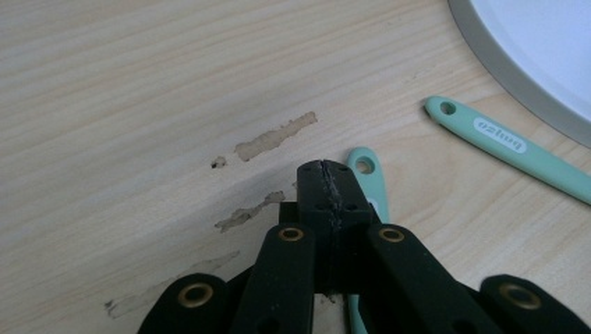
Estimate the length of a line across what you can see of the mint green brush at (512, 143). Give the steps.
Physical size ≈ 1.4 cm
Edges: (503, 160), (518, 133)
Size in the image = √((518 - 503)² + (160 - 133)²) = 31 px
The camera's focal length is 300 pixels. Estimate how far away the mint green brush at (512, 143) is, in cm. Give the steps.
Distance from the camera = focal length · physical size / size in the image = 300 · 1.4 / 31 = 13.5 cm
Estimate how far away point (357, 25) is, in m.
0.15
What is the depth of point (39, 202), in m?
0.11
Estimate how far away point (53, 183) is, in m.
0.12
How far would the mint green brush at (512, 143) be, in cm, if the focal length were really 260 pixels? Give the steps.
Distance from the camera = focal length · physical size / size in the image = 260 · 1.4 / 31 = 11.7 cm
